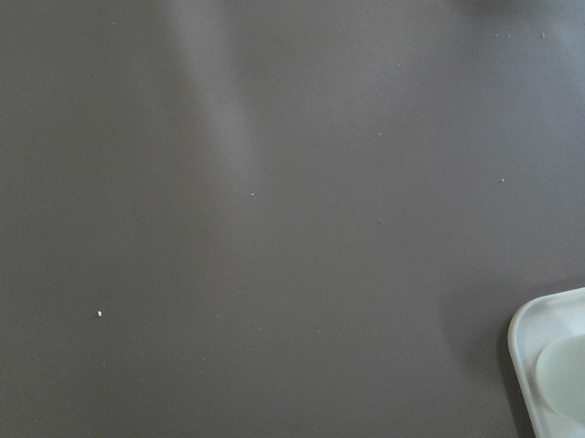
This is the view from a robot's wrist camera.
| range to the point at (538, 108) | 368 millimeters |
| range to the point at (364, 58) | 367 millimeters |
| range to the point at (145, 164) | 328 millimeters |
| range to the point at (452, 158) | 349 millimeters |
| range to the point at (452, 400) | 301 millimeters |
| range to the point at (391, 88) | 362 millimeters |
